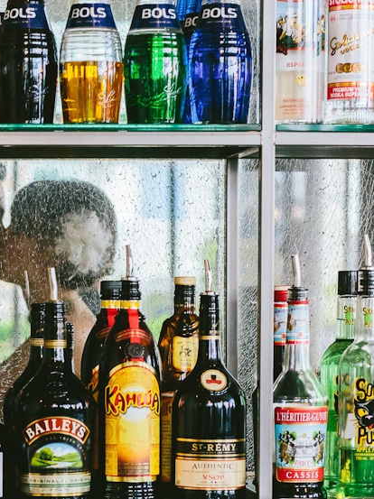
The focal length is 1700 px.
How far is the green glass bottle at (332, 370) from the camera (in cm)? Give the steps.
Edge pixels: (347, 270), (324, 486)
Physical size ≈ 25.4 cm
Apparent size = √((347 - 324)² + (486 - 270)²) = 217 px
Distance = focal length · physical size / apparent size = 1700 · 25.4 / 217 = 199.0 cm
